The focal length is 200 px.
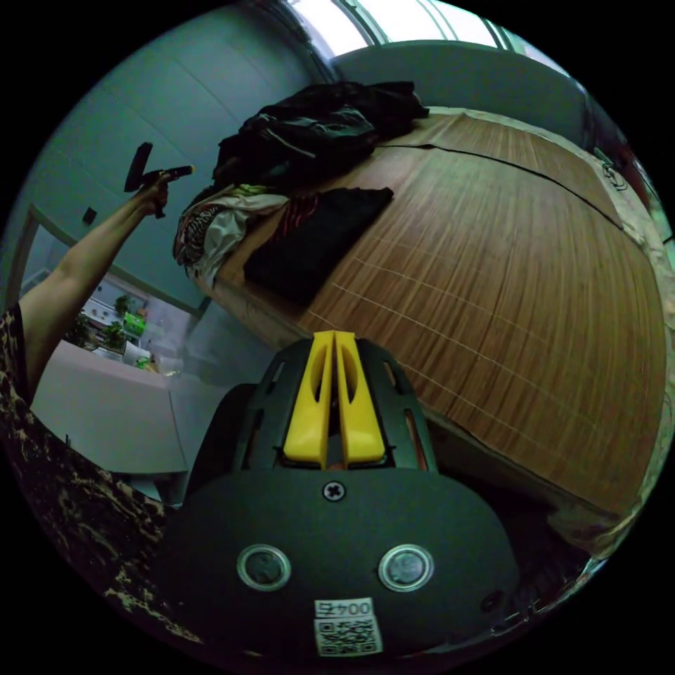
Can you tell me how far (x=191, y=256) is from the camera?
2.104ft

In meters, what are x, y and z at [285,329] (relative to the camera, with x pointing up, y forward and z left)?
(0.033, 0.412, 0.119)

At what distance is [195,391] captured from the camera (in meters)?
1.575

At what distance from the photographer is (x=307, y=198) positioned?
1.627ft

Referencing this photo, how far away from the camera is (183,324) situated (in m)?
1.947

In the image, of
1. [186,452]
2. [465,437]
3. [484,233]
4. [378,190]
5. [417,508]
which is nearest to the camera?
[417,508]

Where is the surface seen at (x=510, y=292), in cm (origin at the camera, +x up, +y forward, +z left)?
(8.8, 25.2, -28.4)

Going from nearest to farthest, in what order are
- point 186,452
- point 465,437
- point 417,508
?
point 417,508 → point 465,437 → point 186,452

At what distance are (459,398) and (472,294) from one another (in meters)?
0.170

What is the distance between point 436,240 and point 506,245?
0.477 ft

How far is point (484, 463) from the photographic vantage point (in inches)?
8.41

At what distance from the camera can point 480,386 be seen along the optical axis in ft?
0.771

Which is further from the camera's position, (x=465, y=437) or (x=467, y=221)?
(x=467, y=221)

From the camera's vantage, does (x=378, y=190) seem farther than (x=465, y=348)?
Yes

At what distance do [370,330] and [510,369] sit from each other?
233 millimetres

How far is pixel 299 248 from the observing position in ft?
1.382

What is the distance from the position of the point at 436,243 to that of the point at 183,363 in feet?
8.129

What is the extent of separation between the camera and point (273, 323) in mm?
439

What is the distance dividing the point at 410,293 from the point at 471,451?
0.877 ft

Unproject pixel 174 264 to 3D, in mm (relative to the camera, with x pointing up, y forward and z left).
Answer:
(667, 1209, 1371)

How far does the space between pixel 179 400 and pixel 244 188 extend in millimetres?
2097

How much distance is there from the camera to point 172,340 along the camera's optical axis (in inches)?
80.19

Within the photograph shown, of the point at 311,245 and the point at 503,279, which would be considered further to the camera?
the point at 311,245
